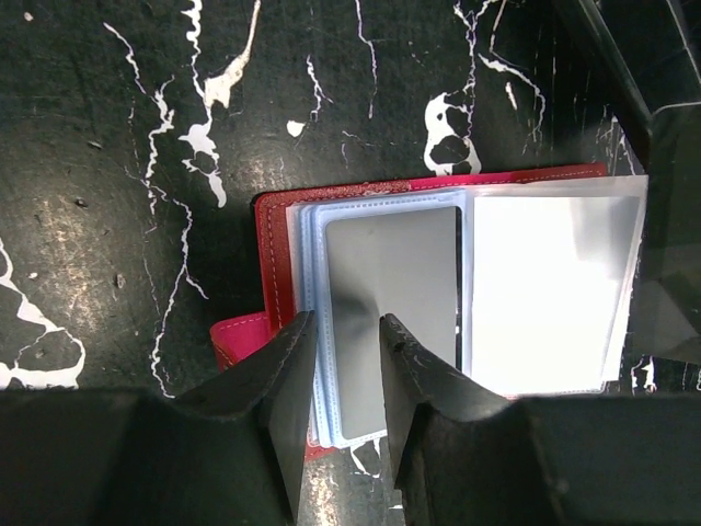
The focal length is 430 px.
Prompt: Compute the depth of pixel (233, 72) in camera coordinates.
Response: approx. 0.133 m

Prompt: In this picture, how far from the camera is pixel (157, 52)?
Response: approx. 0.125 m

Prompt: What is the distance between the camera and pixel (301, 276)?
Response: approx. 0.146 m

